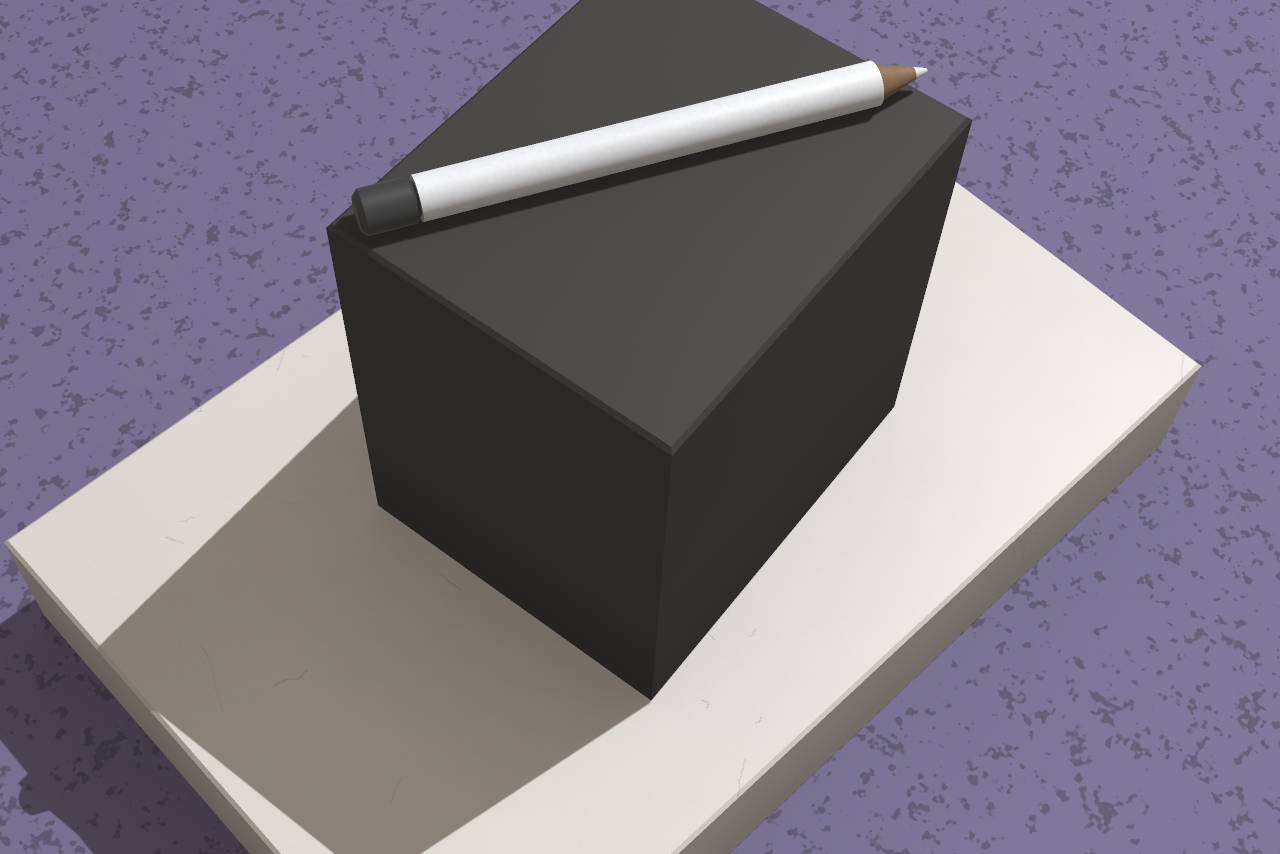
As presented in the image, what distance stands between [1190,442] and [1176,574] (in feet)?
0.119

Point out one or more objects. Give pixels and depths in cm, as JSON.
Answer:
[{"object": "box", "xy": [644, 325], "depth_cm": 27.9}]

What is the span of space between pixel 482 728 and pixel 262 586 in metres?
0.054

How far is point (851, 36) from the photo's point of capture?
48.8 cm

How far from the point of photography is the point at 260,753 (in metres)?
0.336

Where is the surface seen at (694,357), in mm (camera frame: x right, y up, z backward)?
(8, 11, -276)

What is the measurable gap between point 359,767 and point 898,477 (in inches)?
4.91

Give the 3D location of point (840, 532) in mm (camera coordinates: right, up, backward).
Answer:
(41, -22, -365)

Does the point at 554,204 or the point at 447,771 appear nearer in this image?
the point at 554,204

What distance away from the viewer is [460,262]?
0.285 metres

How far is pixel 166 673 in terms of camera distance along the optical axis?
34.4 cm

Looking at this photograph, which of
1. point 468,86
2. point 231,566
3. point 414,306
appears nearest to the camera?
point 414,306

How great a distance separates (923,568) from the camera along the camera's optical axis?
14.22 inches

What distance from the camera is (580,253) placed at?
28.7 cm

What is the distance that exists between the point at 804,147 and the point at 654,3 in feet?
0.136

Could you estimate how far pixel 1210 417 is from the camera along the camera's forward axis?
42.4cm

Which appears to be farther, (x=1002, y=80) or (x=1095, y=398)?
(x=1002, y=80)

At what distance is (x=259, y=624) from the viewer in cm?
35.0
